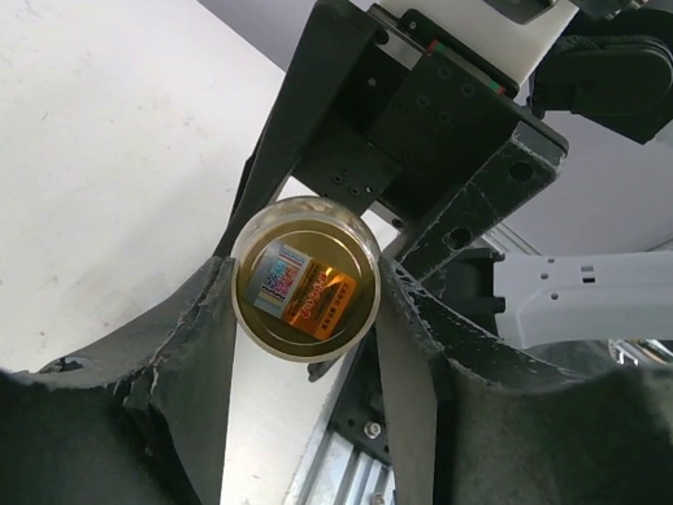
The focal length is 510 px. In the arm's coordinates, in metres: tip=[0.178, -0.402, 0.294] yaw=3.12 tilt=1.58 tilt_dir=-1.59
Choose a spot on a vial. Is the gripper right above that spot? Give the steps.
Vial: pixel (305, 277)
Going straight down, the gripper lands at: (308, 269)
Offset right in the picture ≈ -0.008 m
Offset up in the picture ≈ -0.012 m
Picture right, in the arm's axes = (cos(yaw), sin(yaw)) = (cos(3.12), sin(3.12)) = (-1.000, 0.022)
Picture up, in the arm's axes = (-sin(yaw), cos(yaw)) = (-0.022, -1.000)
Move = offset right × picture right + offset up × picture up = -0.008 × (-1.000, 0.022) + (-0.012) × (-0.022, -1.000) = (0.008, 0.012) m
Target = tip + move = (0.178, -0.402) + (0.008, 0.012) = (0.186, -0.390) m
Distance to move = √(0.008² + 0.012²) = 0.014 m
Lined up (within 0.02 m)? 0.014 < 0.02, so yes
